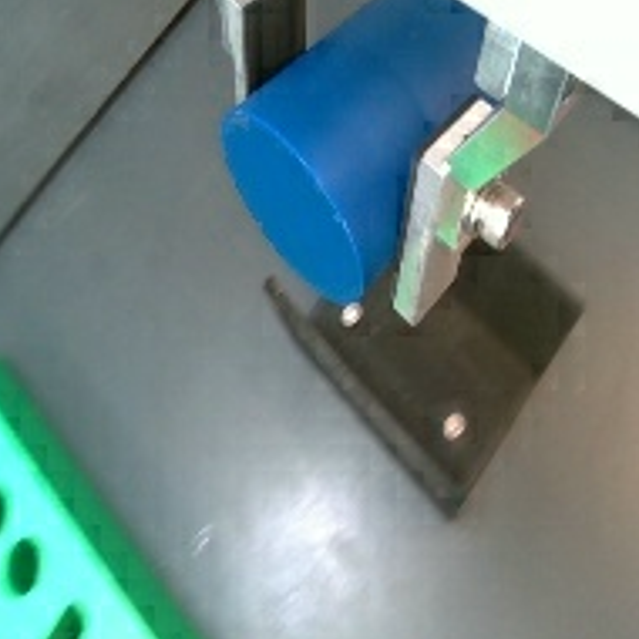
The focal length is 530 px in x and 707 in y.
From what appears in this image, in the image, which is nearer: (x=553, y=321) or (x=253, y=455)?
(x=553, y=321)

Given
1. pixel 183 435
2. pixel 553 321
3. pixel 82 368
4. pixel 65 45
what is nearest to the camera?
pixel 553 321

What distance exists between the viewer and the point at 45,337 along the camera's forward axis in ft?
1.172

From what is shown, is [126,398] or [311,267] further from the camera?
[126,398]

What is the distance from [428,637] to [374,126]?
0.224 metres

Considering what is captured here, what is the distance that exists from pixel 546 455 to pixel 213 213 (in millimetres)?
235

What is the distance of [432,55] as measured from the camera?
5.42 inches

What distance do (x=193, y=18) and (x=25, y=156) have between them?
0.147m

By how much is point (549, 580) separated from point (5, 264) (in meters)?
0.387

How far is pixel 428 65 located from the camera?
0.136 m

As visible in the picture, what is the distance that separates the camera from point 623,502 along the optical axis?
0.908ft

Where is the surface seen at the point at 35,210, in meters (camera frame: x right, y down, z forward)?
(-0.212, -0.061, 0.384)

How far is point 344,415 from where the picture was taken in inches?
12.26

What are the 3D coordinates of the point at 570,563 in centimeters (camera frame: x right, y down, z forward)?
(12.9, 9.5, 27.4)

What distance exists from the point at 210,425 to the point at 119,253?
11.7 cm

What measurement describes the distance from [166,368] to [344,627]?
0.160 meters

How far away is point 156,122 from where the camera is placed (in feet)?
1.261

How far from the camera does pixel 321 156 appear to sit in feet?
0.396

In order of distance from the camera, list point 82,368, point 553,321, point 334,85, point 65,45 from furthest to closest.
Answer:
point 65,45 > point 82,368 > point 553,321 > point 334,85

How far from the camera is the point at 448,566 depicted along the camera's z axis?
28.3 cm

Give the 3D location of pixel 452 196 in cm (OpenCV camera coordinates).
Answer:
(2.8, -1.9, 11.1)

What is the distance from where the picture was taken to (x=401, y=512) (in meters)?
0.294

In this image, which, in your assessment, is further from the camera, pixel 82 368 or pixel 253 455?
pixel 82 368
